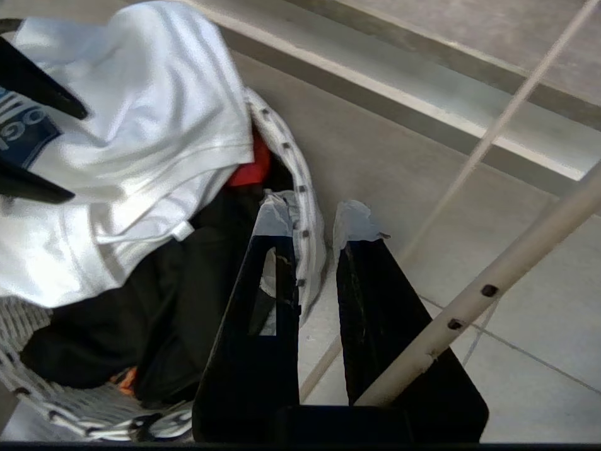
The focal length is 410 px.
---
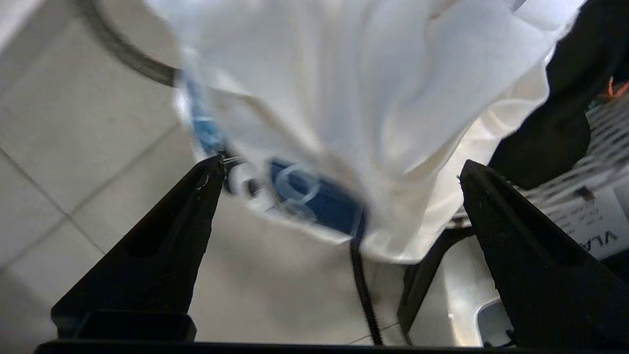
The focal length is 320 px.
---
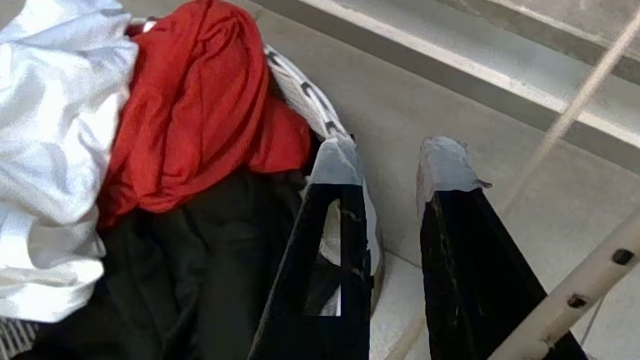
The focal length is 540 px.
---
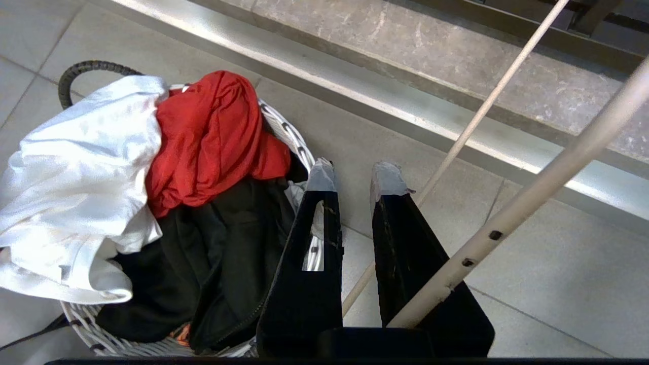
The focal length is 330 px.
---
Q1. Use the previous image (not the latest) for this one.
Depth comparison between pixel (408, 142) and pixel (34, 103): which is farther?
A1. pixel (408, 142)

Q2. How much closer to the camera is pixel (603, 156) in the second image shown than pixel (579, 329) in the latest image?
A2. 38.5 cm

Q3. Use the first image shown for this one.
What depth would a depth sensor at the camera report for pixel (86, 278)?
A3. roughly 33.3 cm

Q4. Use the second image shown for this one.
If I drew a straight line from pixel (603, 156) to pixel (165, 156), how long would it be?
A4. roughly 63.2 cm

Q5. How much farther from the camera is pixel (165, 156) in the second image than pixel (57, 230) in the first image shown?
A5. 30.1 cm

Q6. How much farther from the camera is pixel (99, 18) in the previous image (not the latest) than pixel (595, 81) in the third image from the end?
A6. 17.2 cm

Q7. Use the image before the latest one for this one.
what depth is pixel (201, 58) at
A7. roughly 39.2 cm

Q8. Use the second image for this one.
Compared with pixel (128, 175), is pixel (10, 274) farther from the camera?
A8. yep

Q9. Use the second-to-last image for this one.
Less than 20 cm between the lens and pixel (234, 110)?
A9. nope

